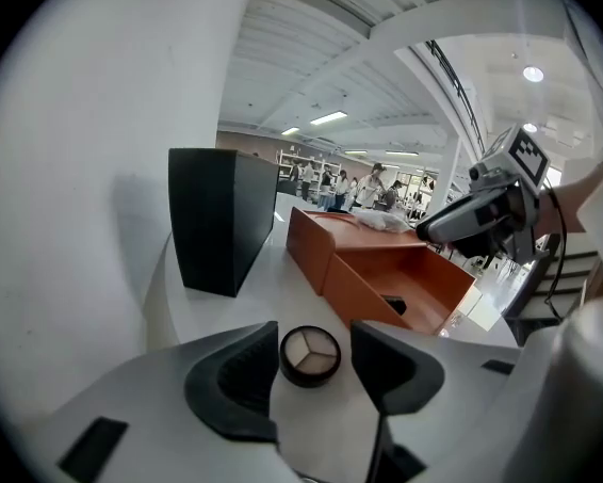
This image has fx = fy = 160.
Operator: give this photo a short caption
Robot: gripper reaching for a small round compact
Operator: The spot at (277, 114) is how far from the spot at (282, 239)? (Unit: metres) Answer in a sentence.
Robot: That's roughly 4.56 m.
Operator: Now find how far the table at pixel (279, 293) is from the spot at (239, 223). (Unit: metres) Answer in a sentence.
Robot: They're about 0.10 m apart.
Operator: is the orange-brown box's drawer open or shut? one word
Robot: open
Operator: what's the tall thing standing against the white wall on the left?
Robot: it's a plain black box.
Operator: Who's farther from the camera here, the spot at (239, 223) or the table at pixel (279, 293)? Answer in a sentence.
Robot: The table at pixel (279, 293) is the farther one.
